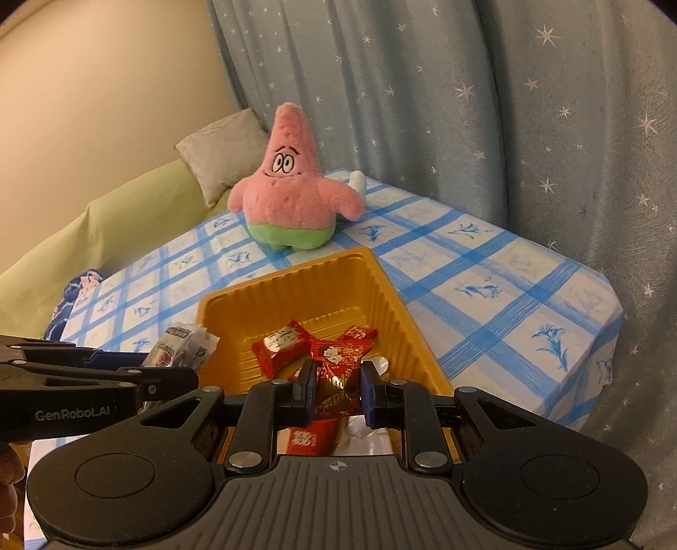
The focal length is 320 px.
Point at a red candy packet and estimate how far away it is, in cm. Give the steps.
Pixel: (273, 352)
Endpoints: (259, 364), (304, 329)
Size in the image = √((304 - 259)² + (364 - 329)²) = 57 px
True size ≈ 6.3 cm
Depth = focal length × true size / size in the image = 320 × 6.3 / 57 = 35.4 cm
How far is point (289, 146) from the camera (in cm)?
46.8
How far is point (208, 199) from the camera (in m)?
1.31
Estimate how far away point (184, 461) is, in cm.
5.2
